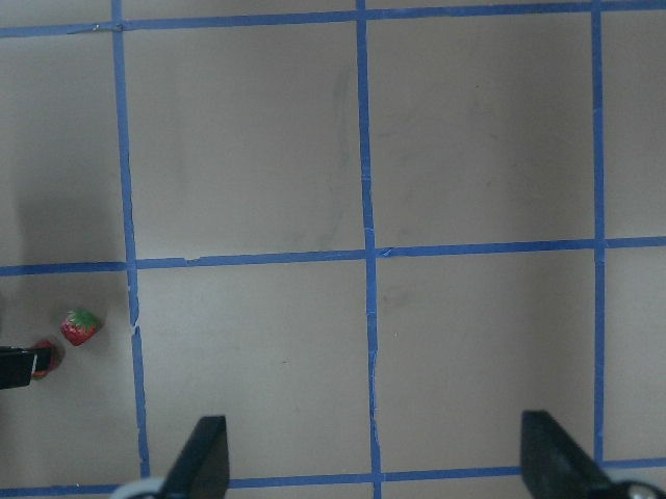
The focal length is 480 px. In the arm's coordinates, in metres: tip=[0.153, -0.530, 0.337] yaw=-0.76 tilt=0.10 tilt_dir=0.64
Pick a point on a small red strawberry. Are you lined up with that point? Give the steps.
Small red strawberry: at (79, 324)
Where the gripper would land: (344, 305)
Offset right in the image ≈ -0.258 m
Offset up in the image ≈ -0.010 m
Image right, in the arm's axes = (cos(yaw), sin(yaw)) = (cos(-0.76), sin(-0.76)) = (0.725, -0.689)
Image up, in the arm's axes = (-sin(yaw), cos(yaw)) = (0.689, 0.725)
Move = offset right × image right + offset up × image up = -0.258 × (0.725, -0.689) + (-0.010) × (0.689, 0.725) = (-0.194, 0.171) m
Goal = tip + move = (0.153, -0.530) + (-0.194, 0.171) = (-0.041, -0.359) m
Length of the move = √((-0.194)² + 0.171²) = 0.259 m
Lined up (within 0.02 m)? 0.259 ≥ 0.02, so no
